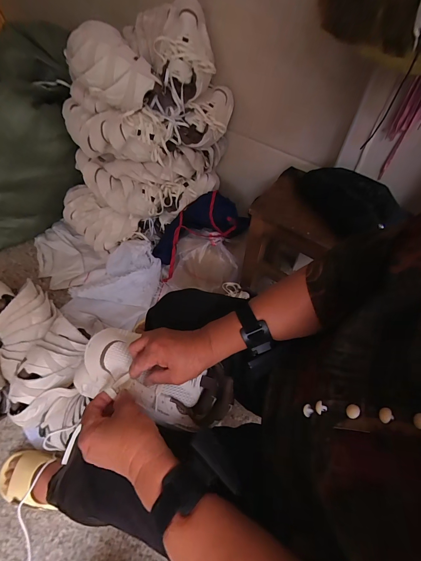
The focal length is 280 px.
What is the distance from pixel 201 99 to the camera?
77.9 centimetres

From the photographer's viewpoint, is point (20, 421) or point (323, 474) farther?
point (20, 421)

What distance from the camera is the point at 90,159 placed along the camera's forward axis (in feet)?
2.74

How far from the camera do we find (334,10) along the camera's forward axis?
421 mm

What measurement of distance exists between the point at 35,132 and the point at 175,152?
40.6 centimetres

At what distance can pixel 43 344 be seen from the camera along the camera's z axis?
699mm

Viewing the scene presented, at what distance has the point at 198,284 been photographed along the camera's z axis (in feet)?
3.01

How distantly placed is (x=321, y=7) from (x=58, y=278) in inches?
41.16

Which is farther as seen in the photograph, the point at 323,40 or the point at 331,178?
the point at 331,178

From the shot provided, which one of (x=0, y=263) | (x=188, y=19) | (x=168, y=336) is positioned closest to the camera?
(x=168, y=336)

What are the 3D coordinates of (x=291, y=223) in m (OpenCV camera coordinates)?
(0.182, -0.129, 0.625)

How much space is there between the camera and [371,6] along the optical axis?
15.13 inches

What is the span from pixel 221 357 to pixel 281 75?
2.338ft

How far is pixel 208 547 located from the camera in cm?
22.9

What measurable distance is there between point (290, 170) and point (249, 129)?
0.27 m

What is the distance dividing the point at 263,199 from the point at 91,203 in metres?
0.64

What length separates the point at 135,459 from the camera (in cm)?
28.1

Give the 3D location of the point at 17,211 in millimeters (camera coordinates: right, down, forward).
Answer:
(-709, -252, 1020)

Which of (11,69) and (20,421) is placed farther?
(11,69)

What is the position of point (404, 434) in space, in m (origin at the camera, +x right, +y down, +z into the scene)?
(0.133, 0.105, 0.190)

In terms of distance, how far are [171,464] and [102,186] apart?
0.77 metres

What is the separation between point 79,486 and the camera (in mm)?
390

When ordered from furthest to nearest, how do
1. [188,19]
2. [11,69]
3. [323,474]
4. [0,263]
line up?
[0,263]
[11,69]
[188,19]
[323,474]
